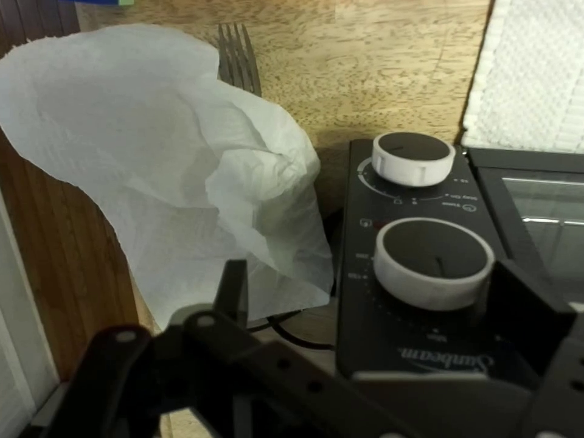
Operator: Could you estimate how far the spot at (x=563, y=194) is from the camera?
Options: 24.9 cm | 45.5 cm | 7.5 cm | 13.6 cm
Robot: 24.9 cm
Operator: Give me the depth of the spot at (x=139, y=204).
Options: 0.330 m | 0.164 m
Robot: 0.330 m
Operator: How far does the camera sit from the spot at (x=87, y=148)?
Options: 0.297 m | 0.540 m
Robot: 0.297 m
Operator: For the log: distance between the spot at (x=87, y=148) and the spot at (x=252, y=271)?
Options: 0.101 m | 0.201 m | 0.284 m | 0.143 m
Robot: 0.143 m
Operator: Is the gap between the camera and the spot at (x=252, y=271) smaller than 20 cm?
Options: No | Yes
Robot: No
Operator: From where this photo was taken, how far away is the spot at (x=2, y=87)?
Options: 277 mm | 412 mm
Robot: 277 mm
